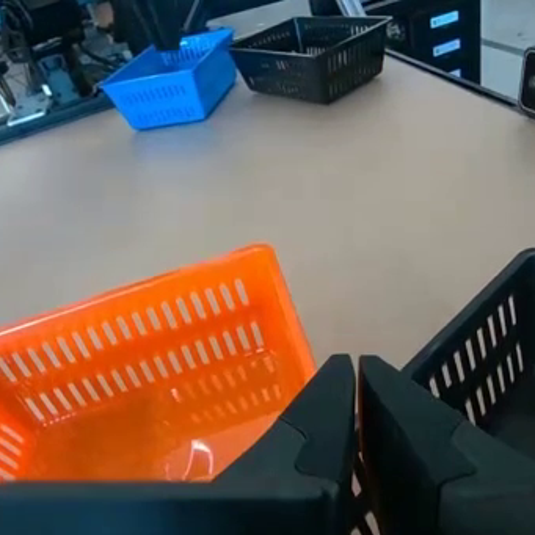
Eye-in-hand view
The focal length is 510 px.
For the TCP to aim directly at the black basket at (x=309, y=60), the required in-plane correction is one centimetre to the left and nine centimetres up.
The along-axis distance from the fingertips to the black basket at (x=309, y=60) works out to forty-two centimetres.
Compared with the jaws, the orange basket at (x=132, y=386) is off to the left.
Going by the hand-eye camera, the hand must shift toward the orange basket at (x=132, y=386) down.
